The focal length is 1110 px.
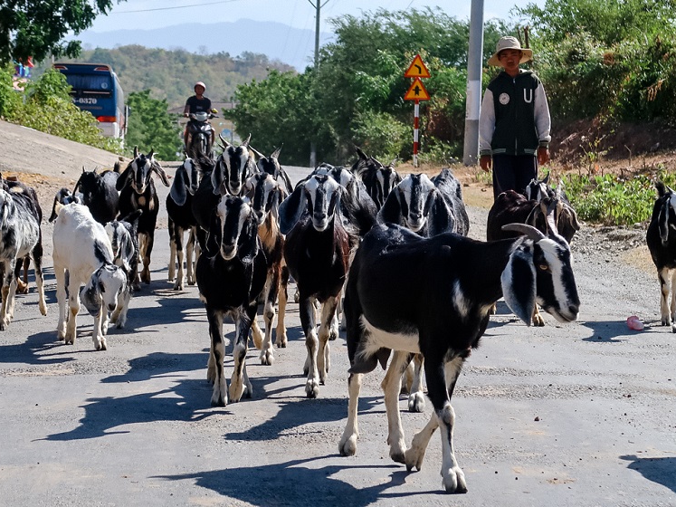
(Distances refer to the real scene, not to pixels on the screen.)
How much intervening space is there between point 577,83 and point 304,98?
1844cm

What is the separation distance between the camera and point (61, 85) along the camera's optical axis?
31742 mm

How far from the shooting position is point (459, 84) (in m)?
33.1

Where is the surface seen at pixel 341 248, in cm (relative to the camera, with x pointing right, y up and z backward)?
(3, 4, -841)

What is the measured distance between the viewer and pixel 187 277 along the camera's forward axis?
12.8 m

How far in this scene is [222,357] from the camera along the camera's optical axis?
7.39m

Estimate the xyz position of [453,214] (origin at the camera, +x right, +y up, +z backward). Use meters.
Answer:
(1.03, 0.35, -9.80)

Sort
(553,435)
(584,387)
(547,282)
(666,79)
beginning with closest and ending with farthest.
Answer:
(547,282)
(553,435)
(584,387)
(666,79)

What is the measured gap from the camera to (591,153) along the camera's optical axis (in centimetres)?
2319

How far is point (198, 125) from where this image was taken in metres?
19.9

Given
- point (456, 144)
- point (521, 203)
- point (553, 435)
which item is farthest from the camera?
point (456, 144)

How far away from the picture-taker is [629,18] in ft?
101

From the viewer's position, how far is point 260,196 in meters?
9.71

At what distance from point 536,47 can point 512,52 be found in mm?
19445

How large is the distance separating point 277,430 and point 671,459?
234cm

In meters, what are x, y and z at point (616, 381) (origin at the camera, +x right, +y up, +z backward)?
(2.06, -0.95, -8.17)

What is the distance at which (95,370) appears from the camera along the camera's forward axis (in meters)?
8.49

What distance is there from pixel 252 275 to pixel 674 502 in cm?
349

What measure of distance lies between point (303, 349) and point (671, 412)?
3.28 meters

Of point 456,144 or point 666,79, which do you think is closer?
point 666,79

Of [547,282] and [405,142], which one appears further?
[405,142]

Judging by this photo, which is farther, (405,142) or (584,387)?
(405,142)

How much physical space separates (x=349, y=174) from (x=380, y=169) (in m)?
1.03
